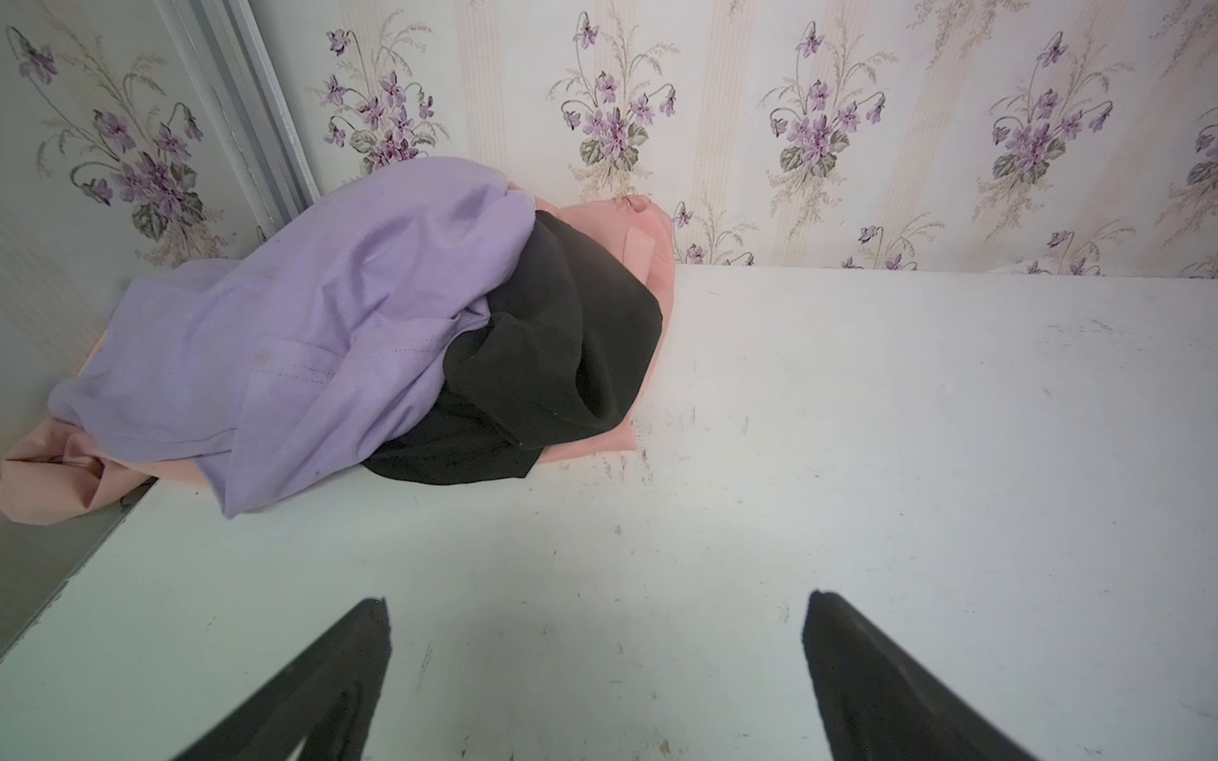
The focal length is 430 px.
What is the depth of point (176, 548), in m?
0.227
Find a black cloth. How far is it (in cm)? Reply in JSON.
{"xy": [543, 376], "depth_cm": 19.2}
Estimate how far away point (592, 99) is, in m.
0.423
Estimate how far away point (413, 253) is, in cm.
26.9
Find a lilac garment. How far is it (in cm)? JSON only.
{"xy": [264, 366], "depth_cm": 22.8}
